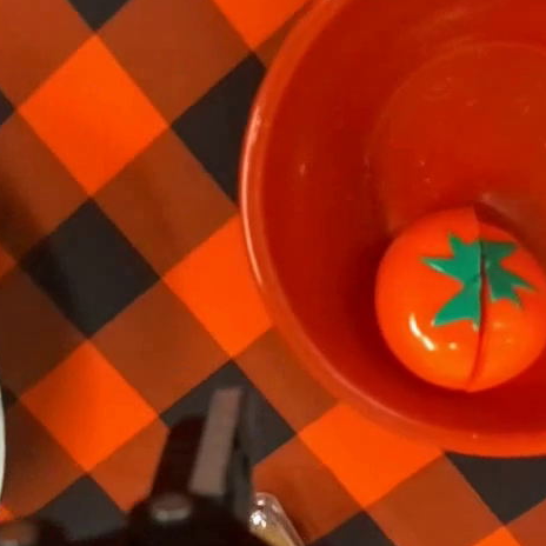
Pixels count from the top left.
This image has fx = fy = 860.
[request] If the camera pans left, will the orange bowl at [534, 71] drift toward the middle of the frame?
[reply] no
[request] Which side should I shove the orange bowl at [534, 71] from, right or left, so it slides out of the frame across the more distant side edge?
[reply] right
